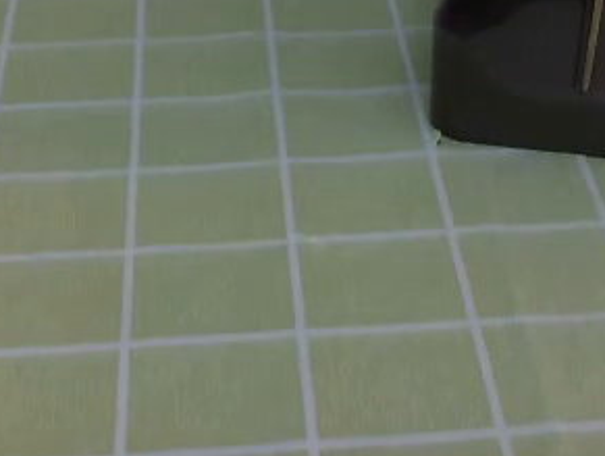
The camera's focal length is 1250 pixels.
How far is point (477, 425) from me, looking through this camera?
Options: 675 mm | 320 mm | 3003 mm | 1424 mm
320 mm

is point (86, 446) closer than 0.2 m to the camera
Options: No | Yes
No

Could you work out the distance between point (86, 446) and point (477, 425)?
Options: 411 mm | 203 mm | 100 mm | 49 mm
100 mm

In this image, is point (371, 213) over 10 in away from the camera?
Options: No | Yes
Yes

